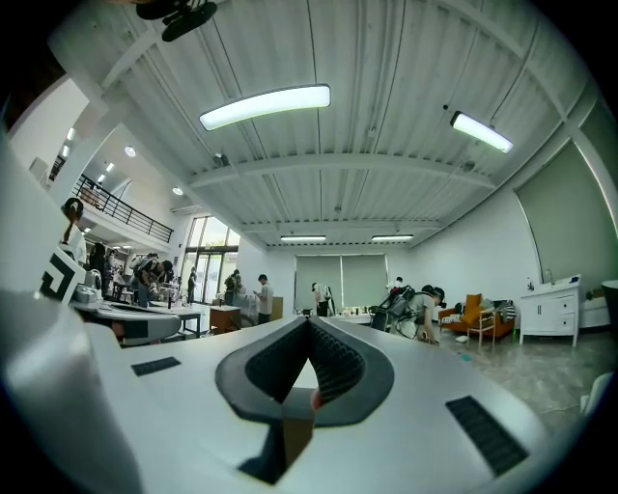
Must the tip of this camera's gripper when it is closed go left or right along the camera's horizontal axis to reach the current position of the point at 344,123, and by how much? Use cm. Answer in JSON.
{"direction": "right", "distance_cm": 41.4}

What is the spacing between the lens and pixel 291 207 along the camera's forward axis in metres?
3.137

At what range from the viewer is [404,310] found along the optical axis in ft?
4.563

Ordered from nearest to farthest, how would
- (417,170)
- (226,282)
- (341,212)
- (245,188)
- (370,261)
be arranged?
1. (417,170)
2. (245,188)
3. (341,212)
4. (226,282)
5. (370,261)

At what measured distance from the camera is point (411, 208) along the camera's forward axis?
2929 millimetres

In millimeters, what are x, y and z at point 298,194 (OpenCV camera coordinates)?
(-178, -974, 2682)

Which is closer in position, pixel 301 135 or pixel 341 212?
pixel 301 135

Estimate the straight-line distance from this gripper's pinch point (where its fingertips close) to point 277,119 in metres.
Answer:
1.923

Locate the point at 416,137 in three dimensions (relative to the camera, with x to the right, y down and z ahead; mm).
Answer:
(1367, -1365, 1330)

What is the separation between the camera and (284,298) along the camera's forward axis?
5.212 meters

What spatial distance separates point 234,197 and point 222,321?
2524mm

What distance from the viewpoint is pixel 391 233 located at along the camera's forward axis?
13.918 ft

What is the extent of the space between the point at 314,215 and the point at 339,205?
70.8cm

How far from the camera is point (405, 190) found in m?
2.363

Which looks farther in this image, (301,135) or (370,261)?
(370,261)

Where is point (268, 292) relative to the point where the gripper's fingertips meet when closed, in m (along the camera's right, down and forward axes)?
(-0.836, 0.964, 2.883)

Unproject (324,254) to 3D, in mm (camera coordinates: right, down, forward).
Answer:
(635, 332, 5504)

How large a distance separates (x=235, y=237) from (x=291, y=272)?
3.009 m

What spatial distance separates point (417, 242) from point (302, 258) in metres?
4.298

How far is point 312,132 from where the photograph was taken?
1480 millimetres

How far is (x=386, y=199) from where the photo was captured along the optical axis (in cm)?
269.2

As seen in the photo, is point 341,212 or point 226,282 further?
point 226,282

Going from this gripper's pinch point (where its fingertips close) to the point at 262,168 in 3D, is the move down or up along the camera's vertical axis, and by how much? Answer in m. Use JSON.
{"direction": "up", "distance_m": 1.102}

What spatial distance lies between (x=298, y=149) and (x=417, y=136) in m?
1.551

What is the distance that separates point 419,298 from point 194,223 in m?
9.118

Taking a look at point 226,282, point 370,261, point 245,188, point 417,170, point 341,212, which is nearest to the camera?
point 417,170

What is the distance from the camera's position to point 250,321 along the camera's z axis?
2.778 m
